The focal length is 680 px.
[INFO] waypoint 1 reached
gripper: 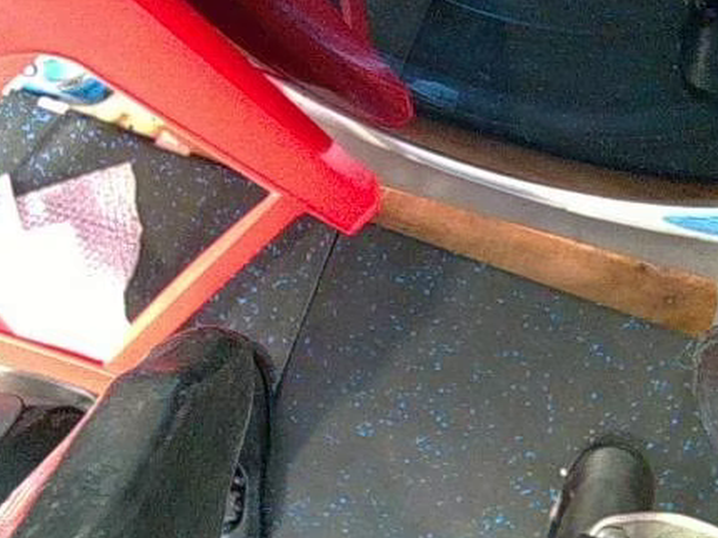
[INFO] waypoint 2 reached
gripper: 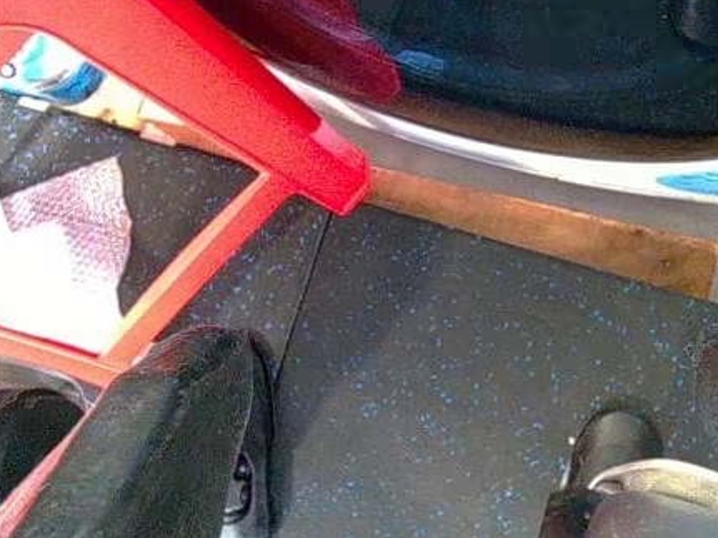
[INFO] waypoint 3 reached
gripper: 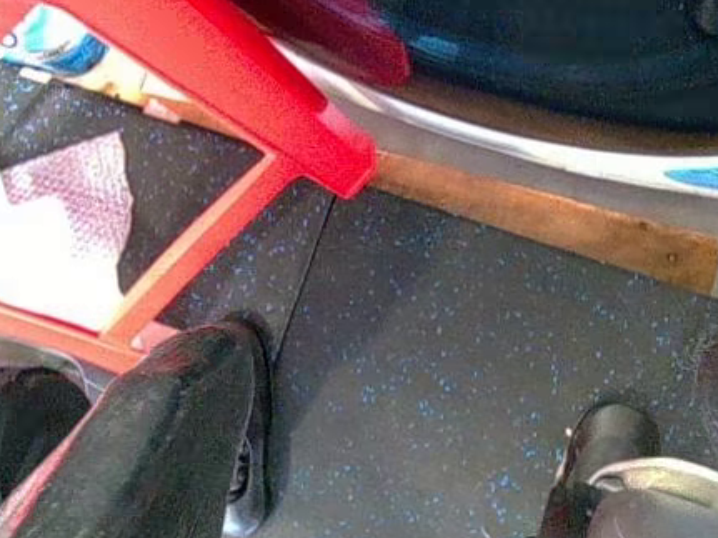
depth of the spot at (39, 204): 0.742m
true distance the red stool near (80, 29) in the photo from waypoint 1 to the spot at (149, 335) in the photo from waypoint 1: 0.303m
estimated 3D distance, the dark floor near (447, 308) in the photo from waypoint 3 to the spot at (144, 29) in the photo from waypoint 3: 0.367m
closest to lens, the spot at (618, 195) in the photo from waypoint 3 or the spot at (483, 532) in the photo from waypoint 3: the spot at (483, 532) in the photo from waypoint 3
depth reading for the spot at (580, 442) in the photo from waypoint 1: 0.588m
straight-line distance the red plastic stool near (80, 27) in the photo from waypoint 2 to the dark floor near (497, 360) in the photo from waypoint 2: 0.430m
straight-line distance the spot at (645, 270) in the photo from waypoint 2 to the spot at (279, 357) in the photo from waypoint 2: 0.362m
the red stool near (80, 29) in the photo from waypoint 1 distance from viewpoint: 0.327m
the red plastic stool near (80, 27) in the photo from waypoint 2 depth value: 0.336m
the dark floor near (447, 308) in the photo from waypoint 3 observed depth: 0.621m
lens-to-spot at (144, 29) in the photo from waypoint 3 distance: 0.359m
